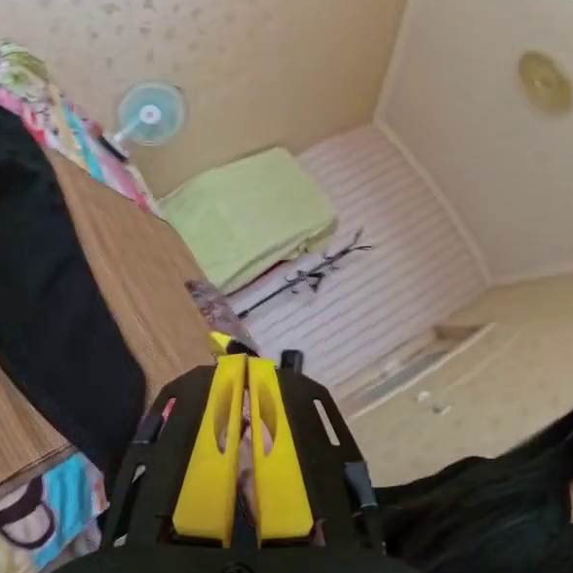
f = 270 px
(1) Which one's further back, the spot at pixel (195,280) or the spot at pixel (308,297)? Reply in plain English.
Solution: The spot at pixel (308,297) is the farther one.
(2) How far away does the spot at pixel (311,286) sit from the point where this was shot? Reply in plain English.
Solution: Close to 304cm.
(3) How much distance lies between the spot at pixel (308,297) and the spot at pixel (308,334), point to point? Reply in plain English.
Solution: 42cm
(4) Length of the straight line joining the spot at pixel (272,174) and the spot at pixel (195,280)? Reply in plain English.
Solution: It comes to 192cm.
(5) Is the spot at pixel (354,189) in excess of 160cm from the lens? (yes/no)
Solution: Yes
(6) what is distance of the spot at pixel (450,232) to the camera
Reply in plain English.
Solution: It's roughly 326cm from the lens.
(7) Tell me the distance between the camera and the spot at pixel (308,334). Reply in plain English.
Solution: About 310cm.
